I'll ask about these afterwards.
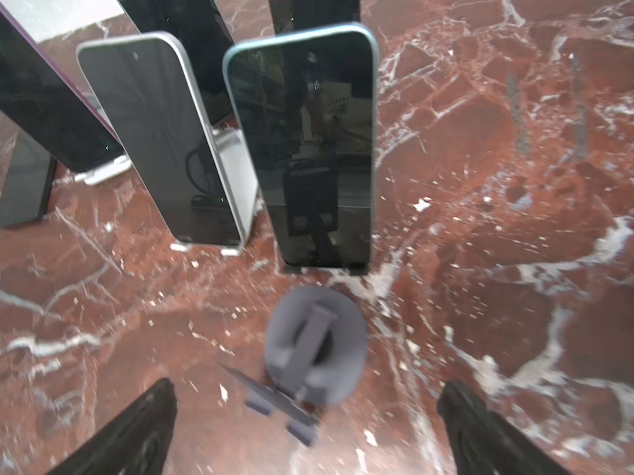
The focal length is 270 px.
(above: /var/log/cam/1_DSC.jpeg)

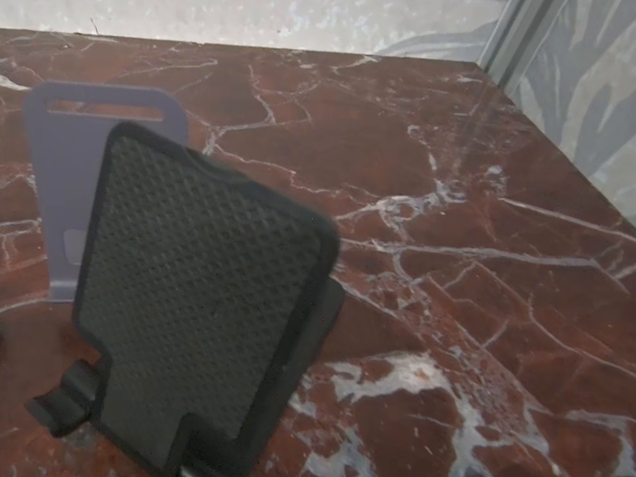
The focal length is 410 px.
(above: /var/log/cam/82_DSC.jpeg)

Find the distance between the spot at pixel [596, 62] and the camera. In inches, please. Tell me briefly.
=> Depth: 17.0 inches.
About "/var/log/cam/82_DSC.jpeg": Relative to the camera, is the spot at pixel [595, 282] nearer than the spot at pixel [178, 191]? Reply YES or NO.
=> NO
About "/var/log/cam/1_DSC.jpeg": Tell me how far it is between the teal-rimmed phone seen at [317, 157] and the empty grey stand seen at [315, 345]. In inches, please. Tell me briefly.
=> It's about 5.0 inches.
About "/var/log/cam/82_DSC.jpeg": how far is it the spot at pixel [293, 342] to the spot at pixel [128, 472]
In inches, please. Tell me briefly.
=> I get 3.4 inches.
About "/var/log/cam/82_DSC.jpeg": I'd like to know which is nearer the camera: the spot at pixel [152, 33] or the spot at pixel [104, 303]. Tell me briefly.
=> Pretty sure it's the spot at pixel [104, 303].
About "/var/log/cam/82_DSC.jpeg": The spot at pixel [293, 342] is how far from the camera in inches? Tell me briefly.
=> Close to 4.0 inches.
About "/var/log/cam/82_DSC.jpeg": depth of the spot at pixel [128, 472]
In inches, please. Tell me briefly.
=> I'd say 5.1 inches.
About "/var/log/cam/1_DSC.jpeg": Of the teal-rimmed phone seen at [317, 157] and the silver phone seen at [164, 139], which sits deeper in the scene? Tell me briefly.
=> My answer is the silver phone.
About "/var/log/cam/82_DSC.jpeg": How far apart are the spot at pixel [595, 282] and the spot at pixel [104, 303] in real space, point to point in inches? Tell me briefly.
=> roughly 10.3 inches
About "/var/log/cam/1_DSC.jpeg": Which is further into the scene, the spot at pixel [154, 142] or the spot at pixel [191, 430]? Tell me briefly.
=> It would be the spot at pixel [191, 430].
